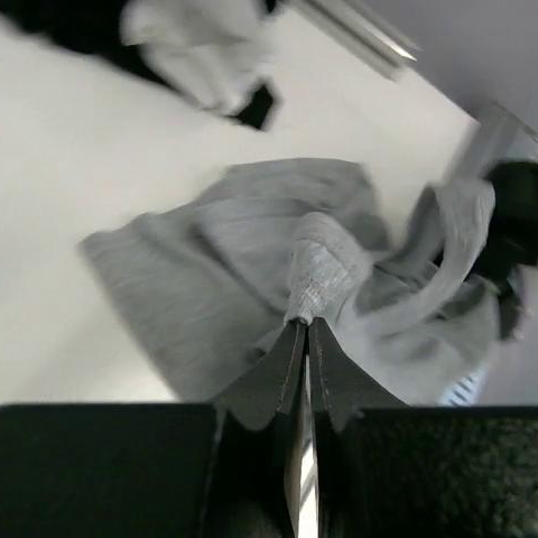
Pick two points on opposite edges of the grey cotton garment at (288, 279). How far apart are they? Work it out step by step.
Actual size ≈ 35.0 cm
Edge pixels: (99, 278), (483, 282)
Size in pixels = √((483 - 99)² + (282 - 278)²) = 384 px
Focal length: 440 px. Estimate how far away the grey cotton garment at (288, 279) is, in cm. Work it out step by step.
Distance = focal length · actual size / size in pixels = 440 · 35.0 / 384 = 40.1 cm
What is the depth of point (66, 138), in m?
0.382
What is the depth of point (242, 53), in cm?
43.6
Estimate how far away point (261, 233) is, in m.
0.396
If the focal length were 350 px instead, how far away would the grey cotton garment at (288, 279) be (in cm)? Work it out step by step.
Distance = focal length · actual size / size in pixels = 350 · 35.0 / 384 = 31.9 cm
